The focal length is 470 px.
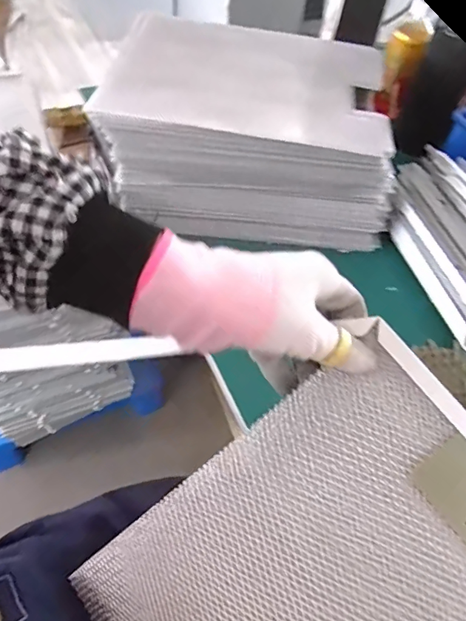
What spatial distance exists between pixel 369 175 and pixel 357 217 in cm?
6.3

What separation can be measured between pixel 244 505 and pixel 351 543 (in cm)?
7.2

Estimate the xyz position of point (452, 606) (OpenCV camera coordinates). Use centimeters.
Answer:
(13.4, 18.1, 28.9)

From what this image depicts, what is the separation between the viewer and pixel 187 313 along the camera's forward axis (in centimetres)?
24.1

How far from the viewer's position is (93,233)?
0.793 feet

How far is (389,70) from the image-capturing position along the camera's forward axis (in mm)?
771

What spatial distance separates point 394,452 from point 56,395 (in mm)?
760

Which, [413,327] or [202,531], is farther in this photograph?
[413,327]

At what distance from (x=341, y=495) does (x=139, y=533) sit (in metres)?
0.15

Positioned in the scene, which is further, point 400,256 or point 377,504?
point 400,256

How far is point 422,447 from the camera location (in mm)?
292

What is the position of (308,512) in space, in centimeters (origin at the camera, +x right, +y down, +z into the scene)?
(4.9, 13.1, 30.6)

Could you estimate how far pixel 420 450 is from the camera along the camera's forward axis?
29.2 centimetres

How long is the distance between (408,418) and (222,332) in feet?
0.45

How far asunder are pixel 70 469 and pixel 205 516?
1027 mm

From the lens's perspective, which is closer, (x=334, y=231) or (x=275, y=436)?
(x=275, y=436)

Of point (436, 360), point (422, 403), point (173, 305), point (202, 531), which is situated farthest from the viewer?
point (436, 360)

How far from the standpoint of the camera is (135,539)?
1.142ft

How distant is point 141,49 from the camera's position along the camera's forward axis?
0.61 m

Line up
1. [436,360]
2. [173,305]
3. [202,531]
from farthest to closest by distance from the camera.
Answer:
[436,360], [202,531], [173,305]

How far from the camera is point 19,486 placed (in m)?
1.20

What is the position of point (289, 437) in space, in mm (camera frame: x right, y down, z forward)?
(37, 83, 309)

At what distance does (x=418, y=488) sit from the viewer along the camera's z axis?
29.2 centimetres
